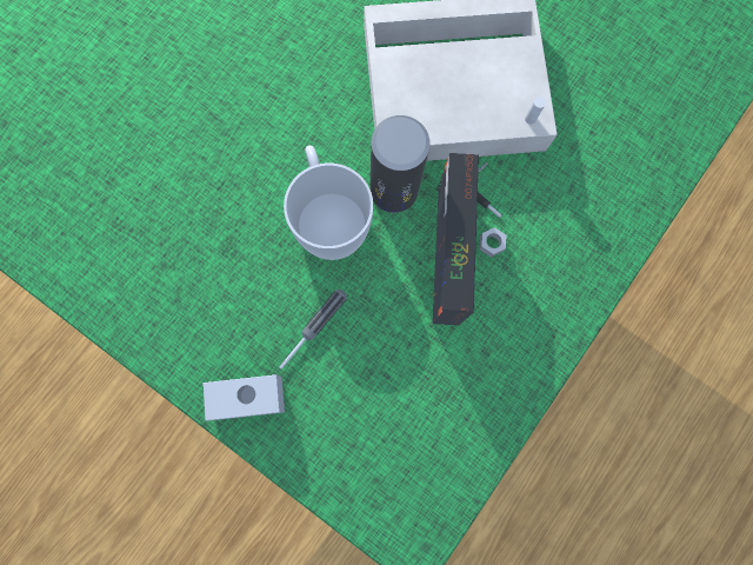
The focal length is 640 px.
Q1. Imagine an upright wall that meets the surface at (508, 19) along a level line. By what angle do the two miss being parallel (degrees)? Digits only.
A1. 0

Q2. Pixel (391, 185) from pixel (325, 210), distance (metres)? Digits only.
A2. 0.107

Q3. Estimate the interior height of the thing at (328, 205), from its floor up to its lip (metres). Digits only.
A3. 0.069

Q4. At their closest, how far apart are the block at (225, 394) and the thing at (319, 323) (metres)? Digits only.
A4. 0.007

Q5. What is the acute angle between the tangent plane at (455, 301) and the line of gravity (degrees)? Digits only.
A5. 90

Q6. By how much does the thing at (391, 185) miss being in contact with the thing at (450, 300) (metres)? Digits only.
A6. 0.022

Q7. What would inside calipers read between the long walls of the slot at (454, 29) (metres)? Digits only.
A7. 0.030

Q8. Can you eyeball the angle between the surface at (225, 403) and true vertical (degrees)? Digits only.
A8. 90

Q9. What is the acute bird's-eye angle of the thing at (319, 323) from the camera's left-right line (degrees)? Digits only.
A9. 51

